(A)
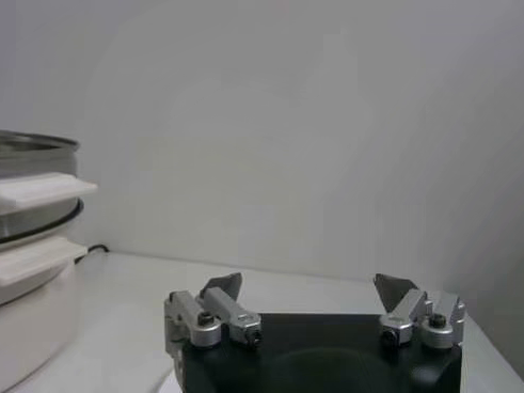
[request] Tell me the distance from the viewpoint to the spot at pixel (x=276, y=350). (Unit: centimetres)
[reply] 14 cm.
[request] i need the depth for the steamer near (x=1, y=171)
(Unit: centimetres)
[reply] 29 cm.
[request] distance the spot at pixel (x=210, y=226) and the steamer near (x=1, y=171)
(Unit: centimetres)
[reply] 38 cm.
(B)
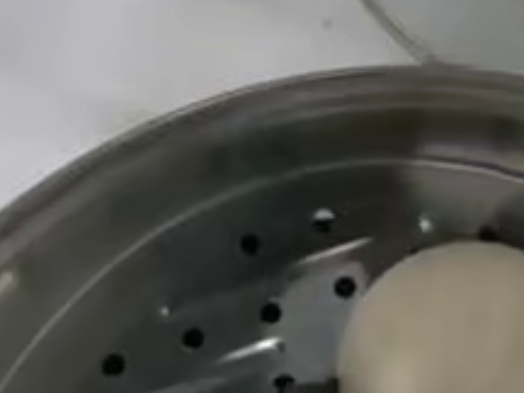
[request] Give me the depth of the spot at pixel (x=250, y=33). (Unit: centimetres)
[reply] 44 cm.
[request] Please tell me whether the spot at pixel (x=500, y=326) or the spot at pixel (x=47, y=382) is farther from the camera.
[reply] The spot at pixel (x=47, y=382).
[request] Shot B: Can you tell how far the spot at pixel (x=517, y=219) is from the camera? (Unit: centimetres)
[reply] 25 cm.
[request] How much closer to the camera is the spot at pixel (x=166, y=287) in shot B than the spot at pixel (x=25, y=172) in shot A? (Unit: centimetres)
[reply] 5 cm.
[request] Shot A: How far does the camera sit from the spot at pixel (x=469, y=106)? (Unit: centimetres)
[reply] 53 cm.
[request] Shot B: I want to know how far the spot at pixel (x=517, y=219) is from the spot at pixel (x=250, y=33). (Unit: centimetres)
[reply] 23 cm.
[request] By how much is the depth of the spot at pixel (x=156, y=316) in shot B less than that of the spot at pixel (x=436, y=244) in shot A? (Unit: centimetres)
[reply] 32 cm.
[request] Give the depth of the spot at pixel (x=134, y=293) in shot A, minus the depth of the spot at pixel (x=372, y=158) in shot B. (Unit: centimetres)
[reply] 29 cm.
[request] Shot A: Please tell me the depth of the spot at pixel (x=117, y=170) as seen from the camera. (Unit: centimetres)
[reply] 66 cm.
